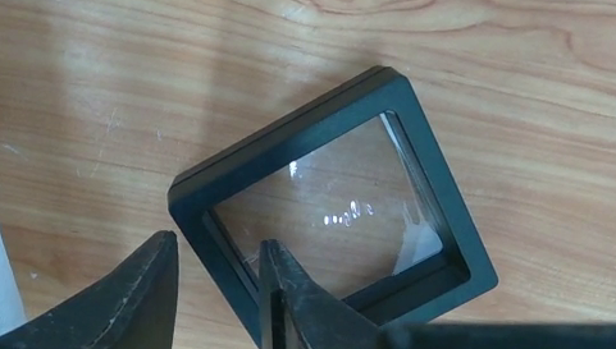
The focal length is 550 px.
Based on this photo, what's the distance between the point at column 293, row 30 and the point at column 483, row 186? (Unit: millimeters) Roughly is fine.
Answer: approximately 75 mm
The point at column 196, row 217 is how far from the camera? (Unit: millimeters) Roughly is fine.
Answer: approximately 141 mm
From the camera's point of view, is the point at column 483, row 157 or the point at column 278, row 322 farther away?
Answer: the point at column 483, row 157
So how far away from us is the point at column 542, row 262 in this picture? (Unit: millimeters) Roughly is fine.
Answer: approximately 186 mm
